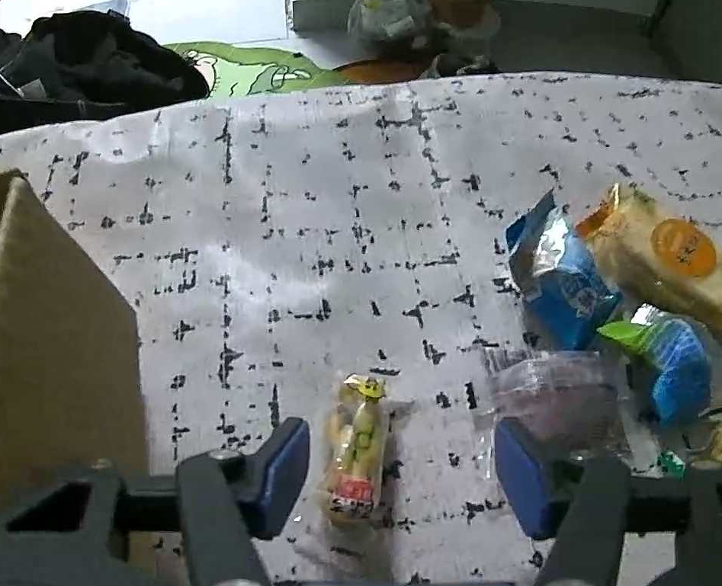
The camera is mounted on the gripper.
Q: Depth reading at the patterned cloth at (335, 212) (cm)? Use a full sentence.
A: Along the camera's viewing axis, the patterned cloth at (335, 212) is 25.8cm out.
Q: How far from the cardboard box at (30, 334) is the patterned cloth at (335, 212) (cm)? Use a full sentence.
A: The segment joining the patterned cloth at (335, 212) and the cardboard box at (30, 334) has a length of 16.0cm.
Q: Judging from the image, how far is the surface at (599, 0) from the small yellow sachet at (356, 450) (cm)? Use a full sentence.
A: The Euclidean distance from the surface at (599, 0) to the small yellow sachet at (356, 450) measures 139.2cm.
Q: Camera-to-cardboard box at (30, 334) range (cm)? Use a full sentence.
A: The cardboard box at (30, 334) lies at roughly 12.0cm from the camera.
